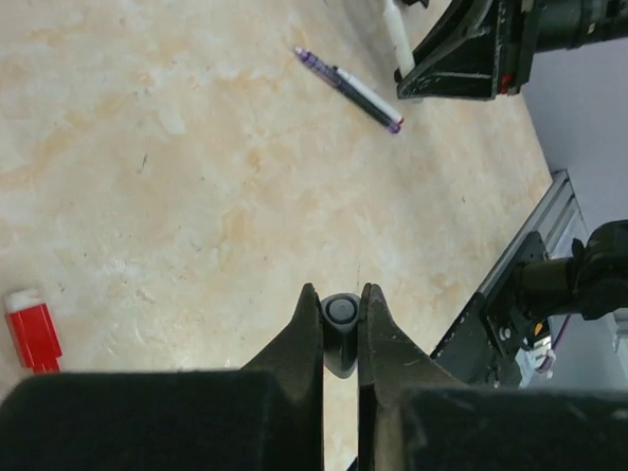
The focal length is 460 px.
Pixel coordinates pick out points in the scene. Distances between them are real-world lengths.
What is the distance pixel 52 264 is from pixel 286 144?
0.163 m

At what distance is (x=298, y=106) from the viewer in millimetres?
331

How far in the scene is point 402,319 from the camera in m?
0.370

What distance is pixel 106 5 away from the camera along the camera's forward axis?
0.810 ft

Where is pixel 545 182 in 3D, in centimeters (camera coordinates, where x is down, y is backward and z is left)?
(-7.9, -65.4, -34.4)

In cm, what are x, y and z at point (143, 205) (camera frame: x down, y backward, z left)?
(-1.5, -24.2, 8.7)

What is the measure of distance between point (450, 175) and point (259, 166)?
244mm

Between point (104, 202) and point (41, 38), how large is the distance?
0.267 feet

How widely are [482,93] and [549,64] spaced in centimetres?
38.8

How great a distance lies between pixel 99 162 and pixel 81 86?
3.9 cm

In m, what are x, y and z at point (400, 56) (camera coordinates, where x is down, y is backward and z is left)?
(-0.152, -0.382, -0.074)

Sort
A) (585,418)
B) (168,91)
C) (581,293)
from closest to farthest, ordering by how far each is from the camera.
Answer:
(585,418), (168,91), (581,293)

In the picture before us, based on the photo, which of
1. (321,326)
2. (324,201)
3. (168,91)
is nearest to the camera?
(321,326)

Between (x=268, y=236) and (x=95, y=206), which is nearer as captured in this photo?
(x=95, y=206)

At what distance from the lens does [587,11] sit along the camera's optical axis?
306 mm

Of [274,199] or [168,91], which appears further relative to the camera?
[274,199]

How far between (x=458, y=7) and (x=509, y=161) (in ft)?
0.938

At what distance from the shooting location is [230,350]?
26.1 centimetres

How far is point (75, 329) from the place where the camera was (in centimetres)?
21.1

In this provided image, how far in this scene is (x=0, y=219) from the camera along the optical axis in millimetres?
199

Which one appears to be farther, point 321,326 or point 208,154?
point 208,154

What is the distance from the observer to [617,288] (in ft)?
1.336

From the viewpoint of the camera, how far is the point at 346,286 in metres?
0.333
